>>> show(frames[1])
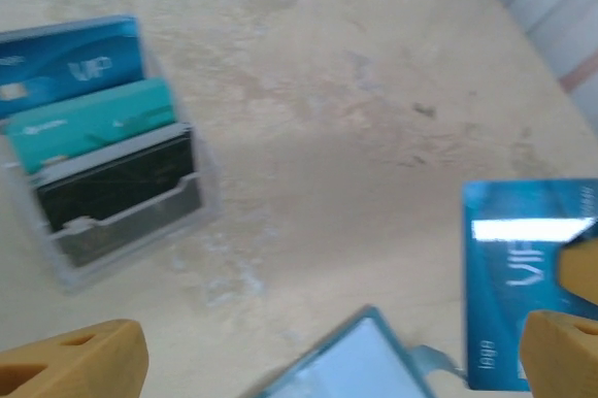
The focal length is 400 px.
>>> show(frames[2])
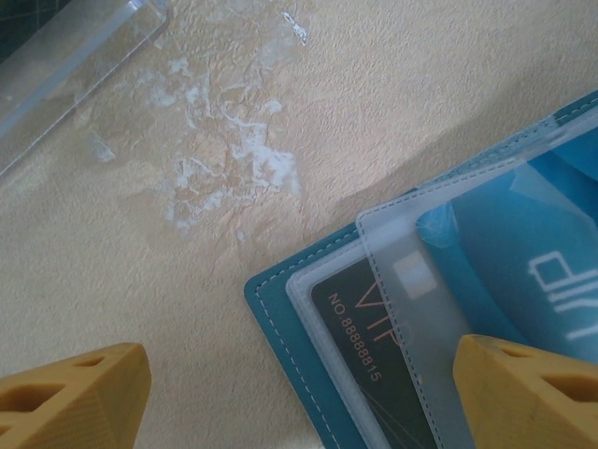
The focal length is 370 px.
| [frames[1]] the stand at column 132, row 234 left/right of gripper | left |
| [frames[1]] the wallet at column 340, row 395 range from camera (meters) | 0.260 |
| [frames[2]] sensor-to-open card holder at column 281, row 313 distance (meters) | 0.102 |
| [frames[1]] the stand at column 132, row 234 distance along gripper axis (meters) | 0.142 |
